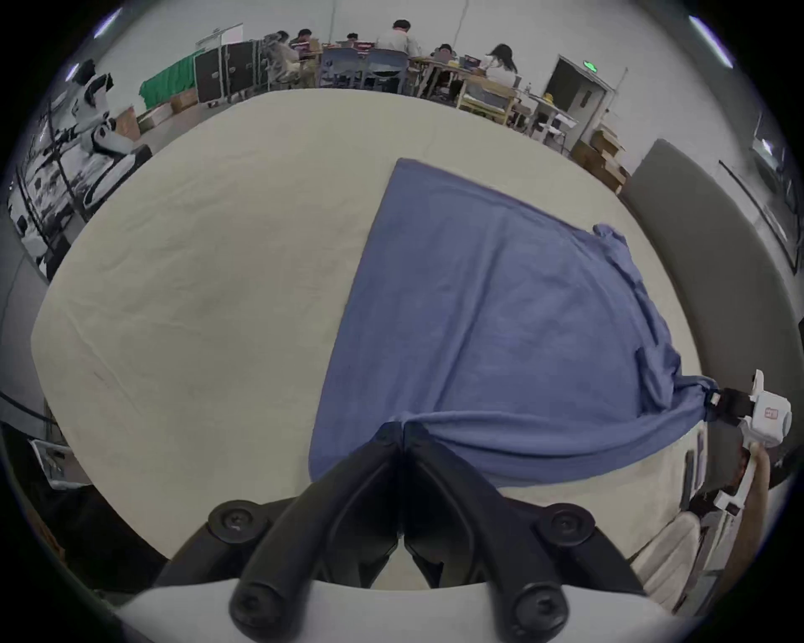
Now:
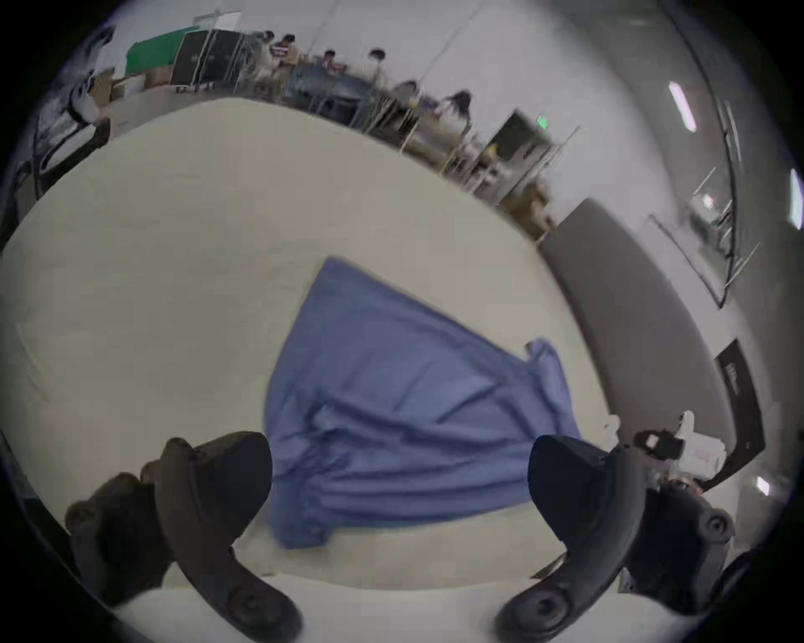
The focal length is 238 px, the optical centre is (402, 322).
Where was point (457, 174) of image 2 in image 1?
[520, 128]
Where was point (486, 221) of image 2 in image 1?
[563, 168]
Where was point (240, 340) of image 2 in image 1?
[323, 288]
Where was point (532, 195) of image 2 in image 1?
[600, 144]
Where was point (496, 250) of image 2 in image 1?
[580, 196]
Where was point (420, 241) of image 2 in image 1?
[503, 184]
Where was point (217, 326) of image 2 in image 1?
[294, 277]
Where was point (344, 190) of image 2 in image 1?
[412, 143]
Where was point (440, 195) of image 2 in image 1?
[511, 143]
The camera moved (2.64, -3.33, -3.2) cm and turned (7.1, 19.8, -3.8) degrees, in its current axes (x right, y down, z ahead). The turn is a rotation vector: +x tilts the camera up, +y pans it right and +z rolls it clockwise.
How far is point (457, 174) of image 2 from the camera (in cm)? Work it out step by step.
In image 1: (520, 128)
Lens distortion: too large to triangulate
Depth ≈ 344.6 cm
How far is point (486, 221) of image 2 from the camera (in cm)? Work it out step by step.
In image 1: (563, 168)
Lens distortion: too large to triangulate
Depth ≈ 97.0 cm
